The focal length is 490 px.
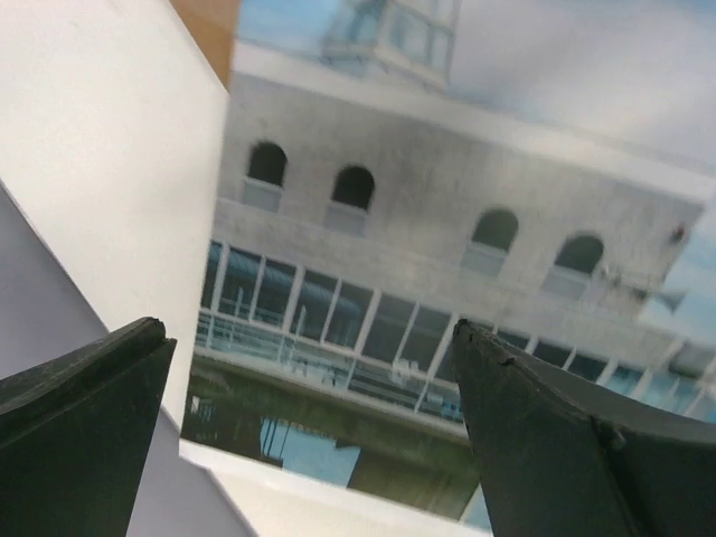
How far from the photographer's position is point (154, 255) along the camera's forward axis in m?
0.228

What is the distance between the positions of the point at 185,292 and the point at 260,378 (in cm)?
5.9

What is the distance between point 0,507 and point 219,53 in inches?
6.66

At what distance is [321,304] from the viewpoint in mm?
228

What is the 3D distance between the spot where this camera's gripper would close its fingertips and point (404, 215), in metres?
0.078

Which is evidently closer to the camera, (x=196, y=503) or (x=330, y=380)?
(x=330, y=380)

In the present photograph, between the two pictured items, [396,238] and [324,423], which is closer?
[396,238]

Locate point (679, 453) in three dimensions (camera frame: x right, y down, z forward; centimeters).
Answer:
(3.5, 2.0, 5.5)

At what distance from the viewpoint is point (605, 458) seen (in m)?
0.069

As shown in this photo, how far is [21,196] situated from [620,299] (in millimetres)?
278

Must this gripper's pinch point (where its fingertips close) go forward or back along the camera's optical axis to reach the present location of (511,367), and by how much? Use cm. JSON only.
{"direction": "back", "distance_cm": 4.4}

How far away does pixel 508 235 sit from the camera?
8.04 inches

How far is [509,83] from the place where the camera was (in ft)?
0.596

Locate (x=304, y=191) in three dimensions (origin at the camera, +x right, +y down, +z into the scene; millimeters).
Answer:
(-23, -33, 206)

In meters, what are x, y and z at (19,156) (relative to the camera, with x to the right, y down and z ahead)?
(-0.159, -0.053, 0.215)

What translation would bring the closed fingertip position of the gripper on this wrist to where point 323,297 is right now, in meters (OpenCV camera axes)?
(-0.001, -0.005, 0.077)

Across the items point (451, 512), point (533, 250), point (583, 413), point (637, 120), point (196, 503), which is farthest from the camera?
point (196, 503)

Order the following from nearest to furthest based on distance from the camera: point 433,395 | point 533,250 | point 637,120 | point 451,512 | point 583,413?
1. point 583,413
2. point 637,120
3. point 533,250
4. point 433,395
5. point 451,512

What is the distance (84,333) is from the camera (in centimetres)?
25.2

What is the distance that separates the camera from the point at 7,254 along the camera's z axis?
238 mm

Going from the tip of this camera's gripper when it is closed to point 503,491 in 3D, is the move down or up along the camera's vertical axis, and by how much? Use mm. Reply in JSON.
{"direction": "down", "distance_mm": 30}

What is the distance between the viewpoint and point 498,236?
0.205m

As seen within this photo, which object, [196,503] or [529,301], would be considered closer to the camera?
[529,301]

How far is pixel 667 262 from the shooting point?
202 millimetres

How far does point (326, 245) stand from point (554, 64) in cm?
11.1

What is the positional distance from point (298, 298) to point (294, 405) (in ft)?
0.211

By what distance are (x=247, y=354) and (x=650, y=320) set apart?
0.184 m
